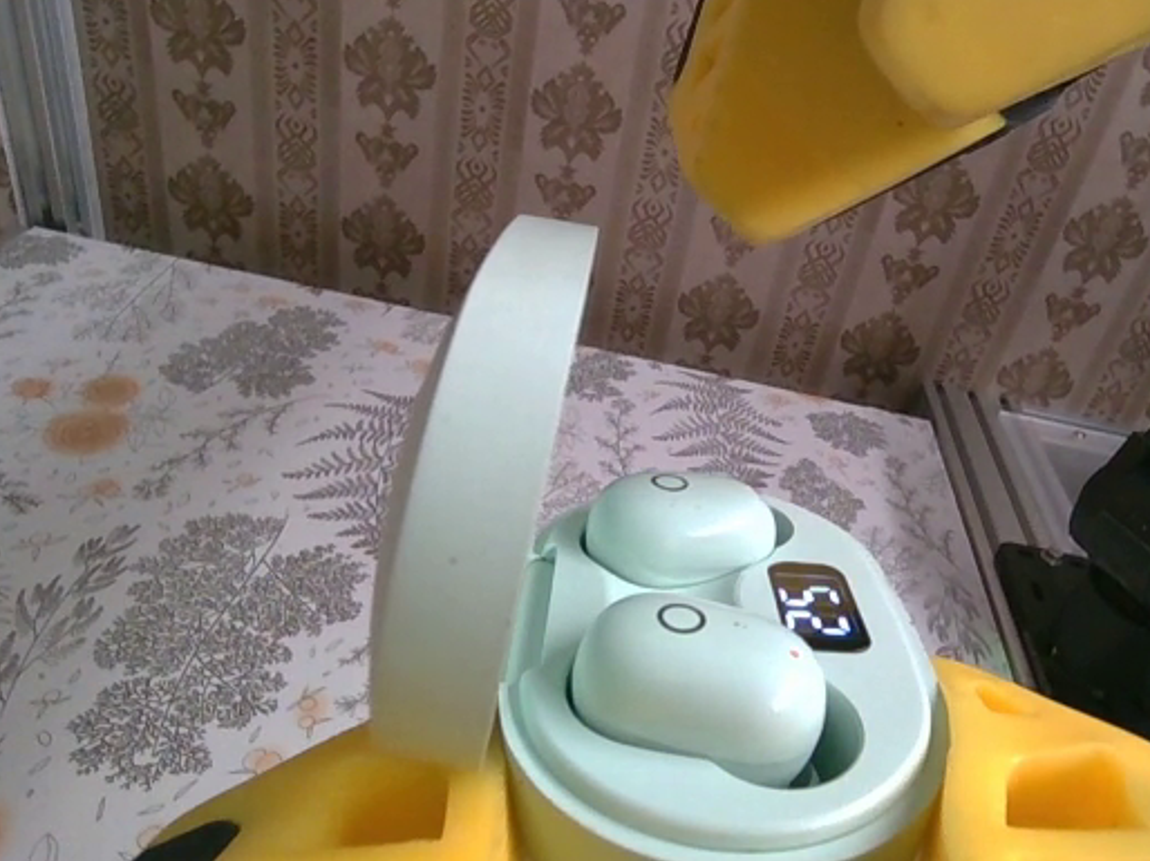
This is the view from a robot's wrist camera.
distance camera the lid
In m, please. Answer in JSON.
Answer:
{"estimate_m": 0.057}
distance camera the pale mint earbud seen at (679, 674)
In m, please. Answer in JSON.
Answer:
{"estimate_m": 0.068}
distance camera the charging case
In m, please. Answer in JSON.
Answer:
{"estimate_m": 0.061}
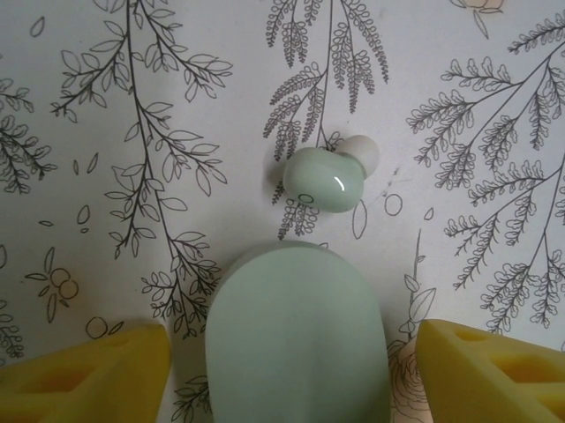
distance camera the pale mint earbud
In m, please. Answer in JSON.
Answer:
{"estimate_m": 0.086}
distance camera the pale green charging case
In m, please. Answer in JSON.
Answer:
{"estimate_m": 0.071}
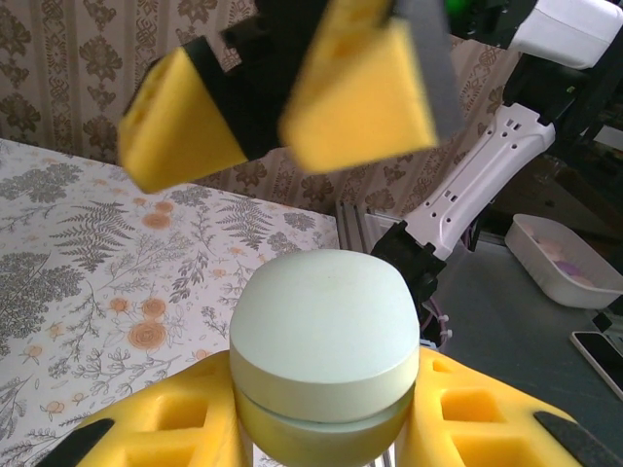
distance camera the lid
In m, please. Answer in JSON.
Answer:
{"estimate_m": 0.071}
